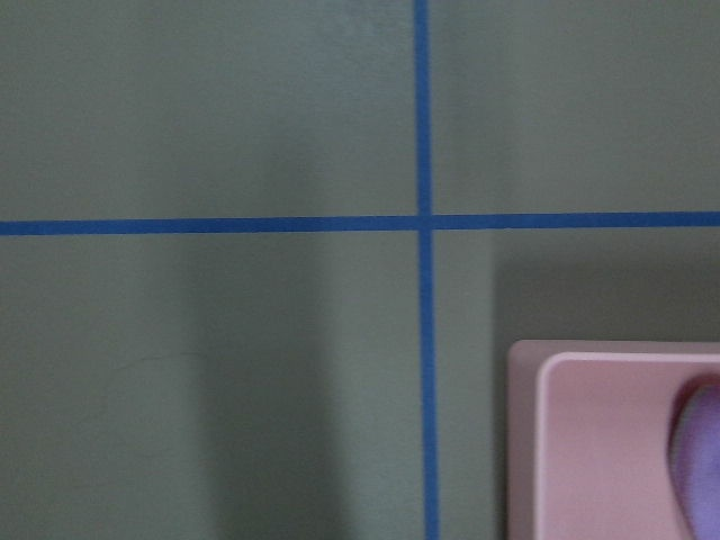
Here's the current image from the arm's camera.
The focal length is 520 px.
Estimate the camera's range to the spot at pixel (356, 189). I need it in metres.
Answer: About 0.361 m
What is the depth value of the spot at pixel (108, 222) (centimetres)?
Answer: About 36.8 cm
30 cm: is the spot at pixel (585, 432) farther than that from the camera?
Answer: Yes
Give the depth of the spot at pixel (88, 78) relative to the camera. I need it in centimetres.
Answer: About 36.8 cm
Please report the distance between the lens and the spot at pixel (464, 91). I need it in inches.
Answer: About 14.1 in
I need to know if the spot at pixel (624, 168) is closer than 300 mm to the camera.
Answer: No
